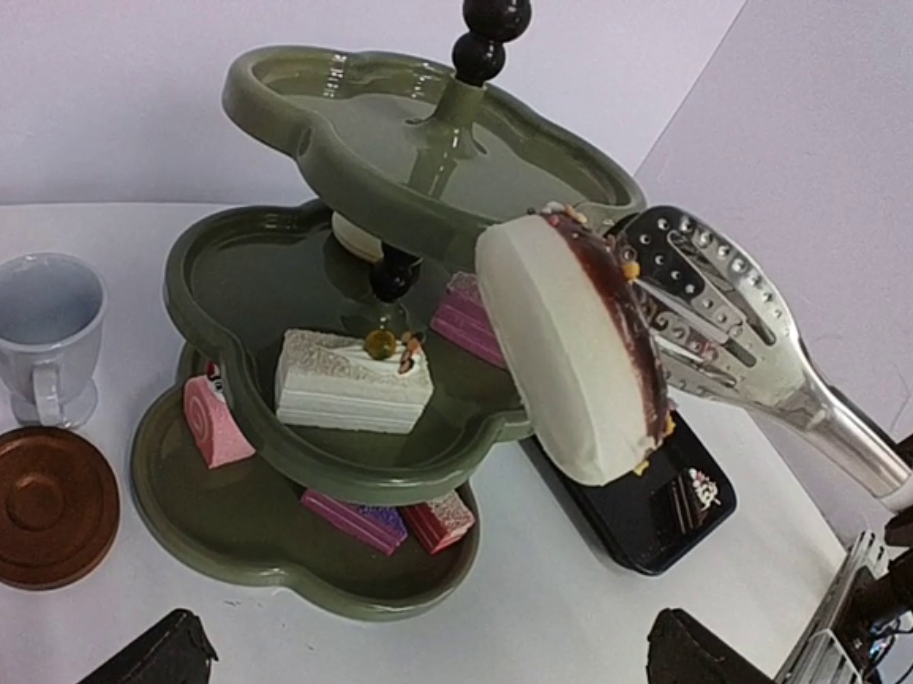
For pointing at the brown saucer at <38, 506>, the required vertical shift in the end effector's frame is down.
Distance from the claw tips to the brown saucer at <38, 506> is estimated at 0.291m.
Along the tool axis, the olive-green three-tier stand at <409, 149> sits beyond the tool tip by 0.174m.
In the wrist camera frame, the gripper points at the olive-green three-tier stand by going up.
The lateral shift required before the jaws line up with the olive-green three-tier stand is 0.010m left.
